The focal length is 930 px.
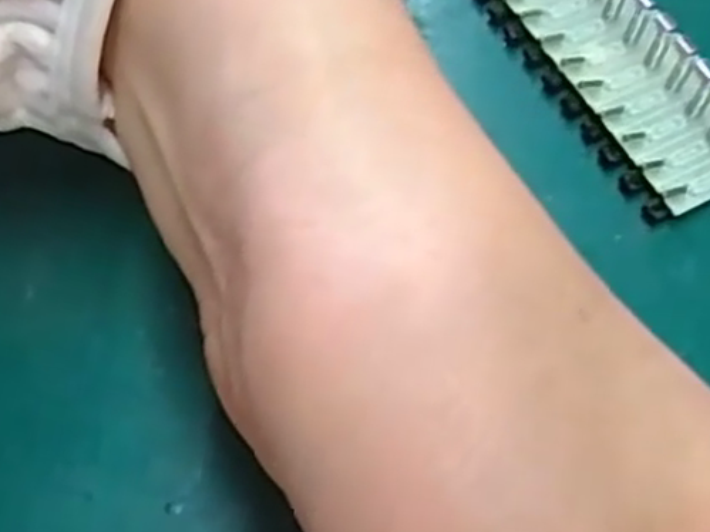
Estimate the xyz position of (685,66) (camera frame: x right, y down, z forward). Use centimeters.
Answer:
(7.8, -4.7, 22.4)

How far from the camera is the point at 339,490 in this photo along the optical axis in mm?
99

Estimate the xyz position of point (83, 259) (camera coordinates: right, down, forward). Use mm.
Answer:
(-59, -1, 199)

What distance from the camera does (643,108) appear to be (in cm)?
22.1

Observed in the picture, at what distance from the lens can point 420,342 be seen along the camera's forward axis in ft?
0.334

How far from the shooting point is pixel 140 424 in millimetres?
189

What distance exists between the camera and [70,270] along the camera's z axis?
199 millimetres

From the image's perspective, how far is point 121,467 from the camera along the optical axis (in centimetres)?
18.6

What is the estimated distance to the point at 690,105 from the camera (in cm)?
22.2

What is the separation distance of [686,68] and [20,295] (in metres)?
0.161

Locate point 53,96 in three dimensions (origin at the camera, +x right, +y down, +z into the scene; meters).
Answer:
(-0.053, -0.030, 0.165)

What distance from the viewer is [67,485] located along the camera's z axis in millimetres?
184

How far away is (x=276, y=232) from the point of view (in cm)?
11.5
